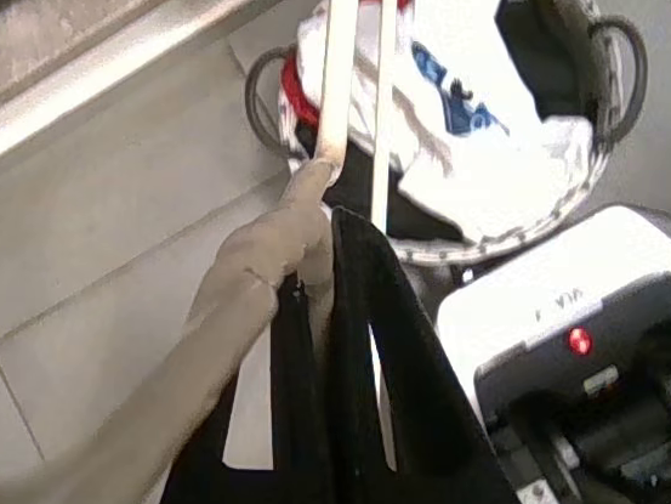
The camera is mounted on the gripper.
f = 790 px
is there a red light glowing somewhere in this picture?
yes, a small red light is glowing on the white and black device at the right.

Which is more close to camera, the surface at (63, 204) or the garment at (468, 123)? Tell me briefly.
Closer: the garment at (468, 123)

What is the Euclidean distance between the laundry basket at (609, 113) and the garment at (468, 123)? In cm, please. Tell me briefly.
~14.6 centimetres

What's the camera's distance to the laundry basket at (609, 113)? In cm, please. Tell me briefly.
84.2 centimetres from the camera.

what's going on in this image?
a beige gripper is holding a piece of black fabric by a pale bar, with a basket of white and dark clothes behind it, a white and black device on the right and a tiled floor below.

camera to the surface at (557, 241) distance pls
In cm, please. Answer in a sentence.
The surface at (557, 241) sits about 93.9 centimetres away.

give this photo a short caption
gripper holding dark fabric near a clothes basket

